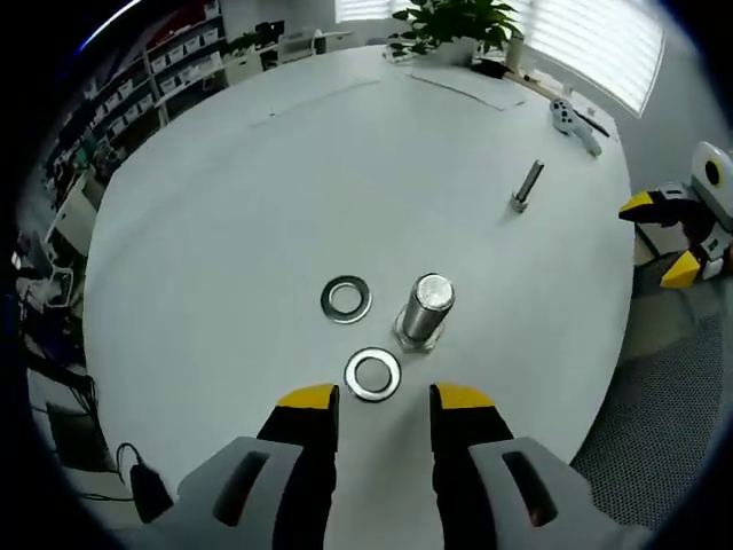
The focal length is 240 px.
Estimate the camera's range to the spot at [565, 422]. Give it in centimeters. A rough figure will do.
12 cm.
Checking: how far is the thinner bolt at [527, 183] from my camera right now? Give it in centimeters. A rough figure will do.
19 cm.
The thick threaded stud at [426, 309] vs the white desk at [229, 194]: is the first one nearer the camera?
Yes.
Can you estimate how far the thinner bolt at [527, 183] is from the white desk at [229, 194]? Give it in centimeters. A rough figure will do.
32 cm.
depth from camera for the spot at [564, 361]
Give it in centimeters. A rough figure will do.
15 cm.
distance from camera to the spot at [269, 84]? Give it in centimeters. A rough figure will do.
46 cm.
